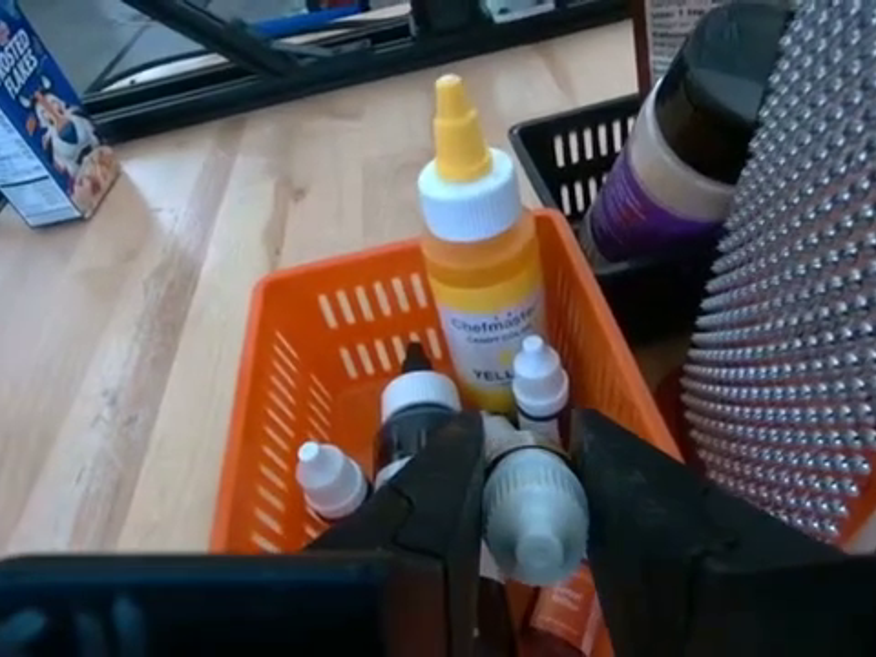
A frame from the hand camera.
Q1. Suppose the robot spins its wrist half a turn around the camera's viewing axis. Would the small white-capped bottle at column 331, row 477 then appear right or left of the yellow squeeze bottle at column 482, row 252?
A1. right

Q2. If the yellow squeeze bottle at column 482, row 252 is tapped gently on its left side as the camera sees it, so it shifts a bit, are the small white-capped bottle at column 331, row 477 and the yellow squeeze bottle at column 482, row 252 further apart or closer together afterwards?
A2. further apart

